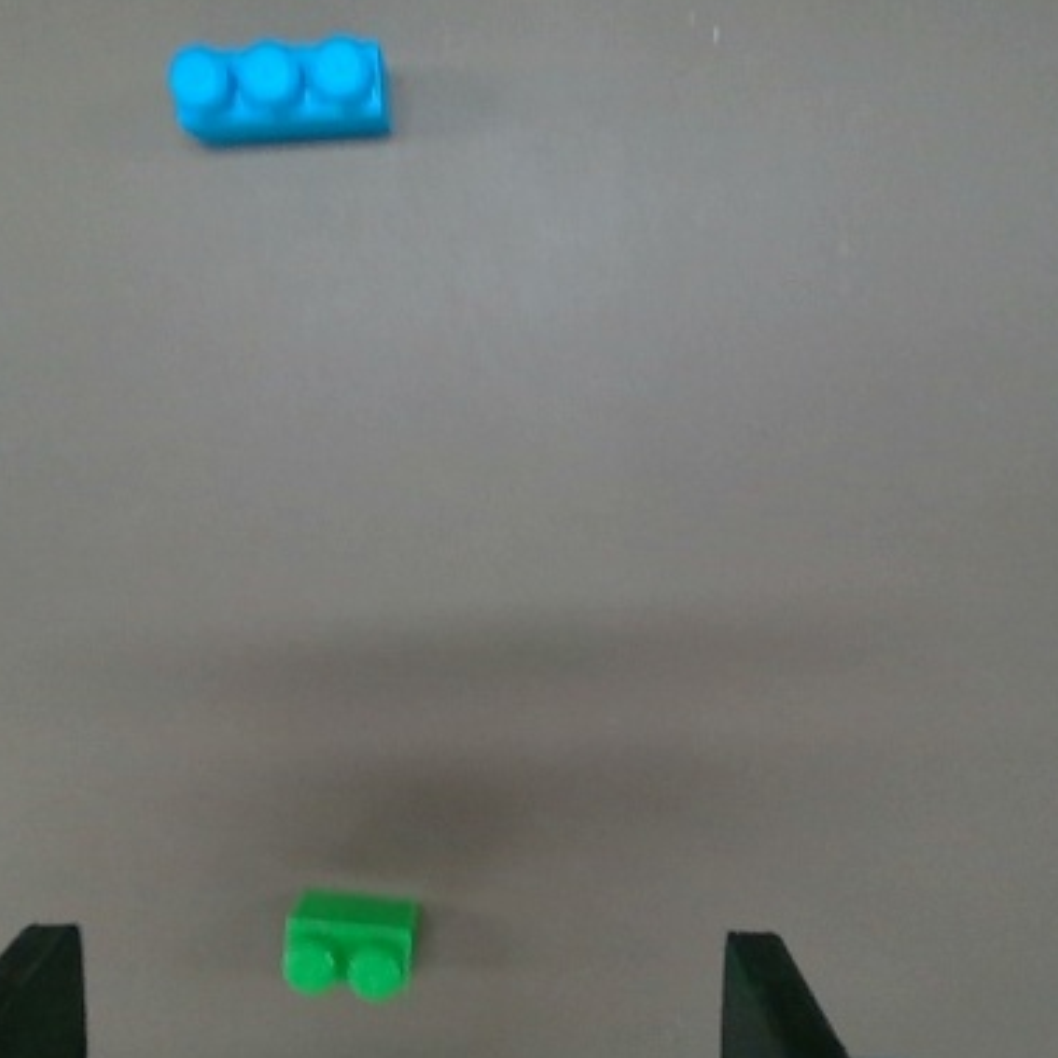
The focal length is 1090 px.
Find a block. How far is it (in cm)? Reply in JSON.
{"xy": [272, 90], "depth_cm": 48.0}
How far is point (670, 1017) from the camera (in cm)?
57.9
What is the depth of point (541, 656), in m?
0.556
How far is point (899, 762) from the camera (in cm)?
55.7
